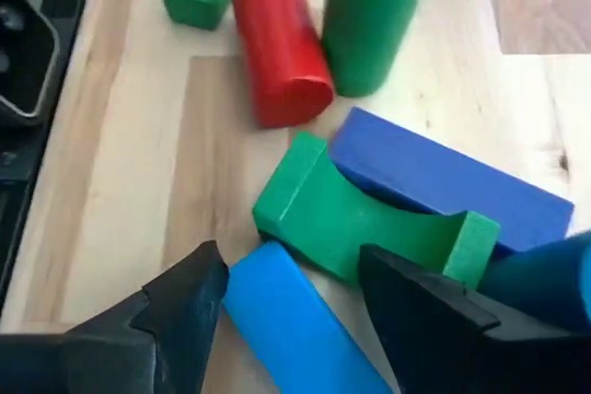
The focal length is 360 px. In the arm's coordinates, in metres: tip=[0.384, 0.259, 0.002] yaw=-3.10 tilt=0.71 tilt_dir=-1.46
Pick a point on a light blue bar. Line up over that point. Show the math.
Light blue bar: pixel (290, 317)
Spot straight below the gripper: (298, 258)
Error right in the picture ≈ -0.003 m
Error up in the picture ≈ -0.017 m
Picture right, in the arm's axes = (cos(yaw), sin(yaw)) = (cos(-3.10), sin(-3.10)) = (-0.999, -0.042)
Picture up, in the arm's axes = (-sin(yaw), cos(yaw)) = (0.042, -0.999)
Move = error right · picture right + error up · picture up = -0.003 · (-0.999, -0.042) + (-0.017) · (0.042, -0.999) = (0.002, 0.017) m
Goal = tip + move = (0.384, 0.259) + (0.002, 0.017) = (0.386, 0.276) m
Length of the move = √(0.002² + 0.017²) = 0.017 m
Already lined up (within 0.02 m)? 0.017 < 0.02, so yes
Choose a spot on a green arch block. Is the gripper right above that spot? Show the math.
Green arch block: pixel (345, 224)
Spot straight below the gripper: (298, 258)
Error right in the picture ≈ 0.014 m
Error up in the picture ≈ 0.009 m
Picture right, in the arm's axes = (cos(yaw), sin(yaw)) = (cos(-3.10), sin(-3.10)) = (-0.999, -0.042)
Picture up, in the arm's axes = (-sin(yaw), cos(yaw)) = (0.042, -0.999)
Move = error right · picture right + error up · picture up = 0.014 · (-0.999, -0.042) + 0.009 · (0.042, -0.999) = (-0.014, -0.010) m
Goal = tip + move = (0.384, 0.259) + (-0.014, -0.010) = (0.370, 0.249) m
Length of the move = √((-0.014)² + (-0.010)²) = 0.017 m
Lined up (within 0.02 m)? 0.017 < 0.02, so yes
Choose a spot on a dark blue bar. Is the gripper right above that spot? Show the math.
Dark blue bar: pixel (443, 186)
Spot straight below the gripper: (298, 258)
Error right in the picture ≈ 0.043 m
Error up in the picture ≈ 0.018 m
Picture right, in the arm's axes = (cos(yaw), sin(yaw)) = (cos(-3.10), sin(-3.10)) = (-0.999, -0.042)
Picture up, in the arm's axes = (-sin(yaw), cos(yaw)) = (0.042, -0.999)
Move = error right · picture right + error up · picture up = 0.043 · (-0.999, -0.042) + 0.018 · (0.042, -0.999) = (-0.042, -0.020) m
Goal = tip + move = (0.384, 0.259) + (-0.042, -0.020) = (0.342, 0.239) m
Length of the move = √((-0.042)² + (-0.020)²) = 0.047 m
Lined up (within 0.02 m)? 0.047 ≥ 0.02, so no
